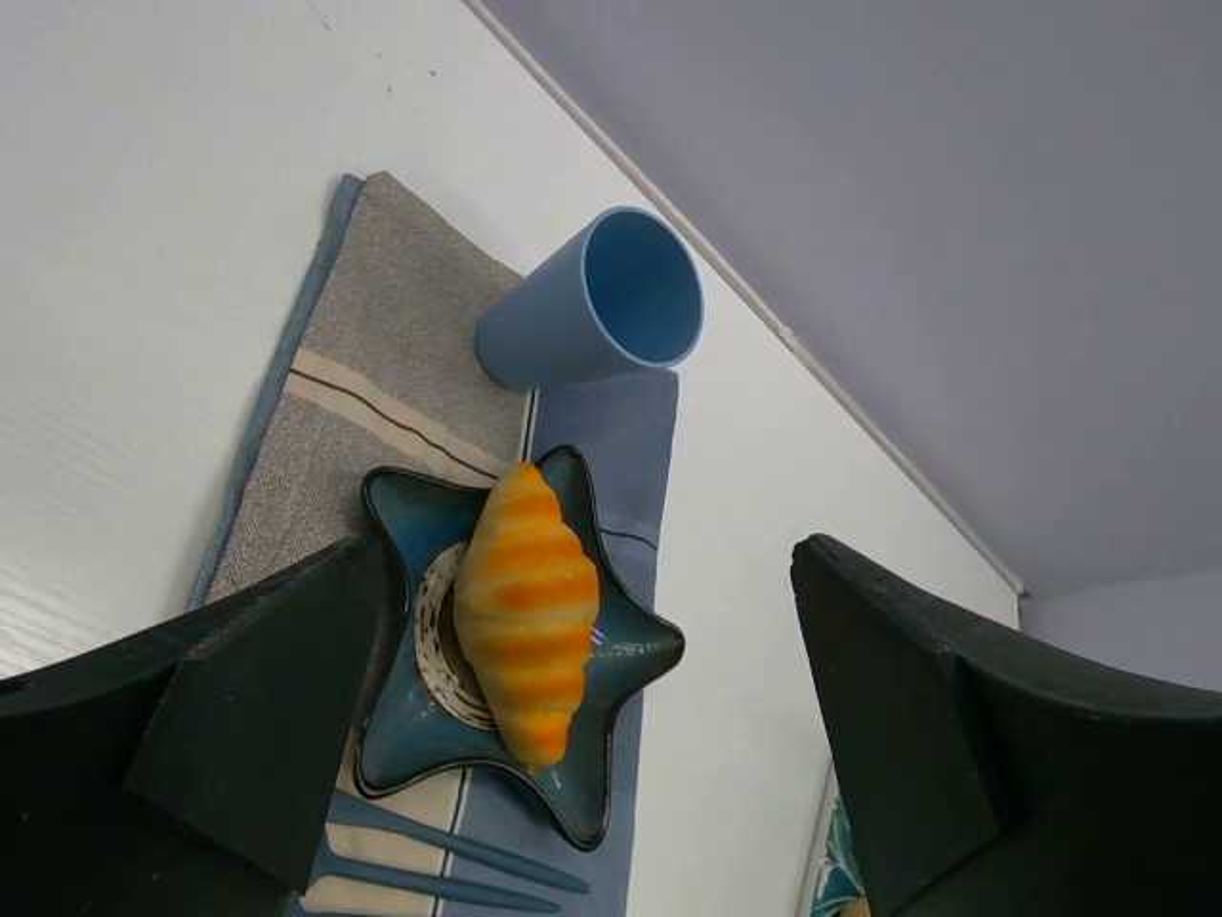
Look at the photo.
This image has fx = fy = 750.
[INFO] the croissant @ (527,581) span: 5 inches
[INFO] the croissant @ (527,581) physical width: 3 inches
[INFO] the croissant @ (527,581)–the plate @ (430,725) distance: 3 inches
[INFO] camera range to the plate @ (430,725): 14 inches
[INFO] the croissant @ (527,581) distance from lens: 14 inches
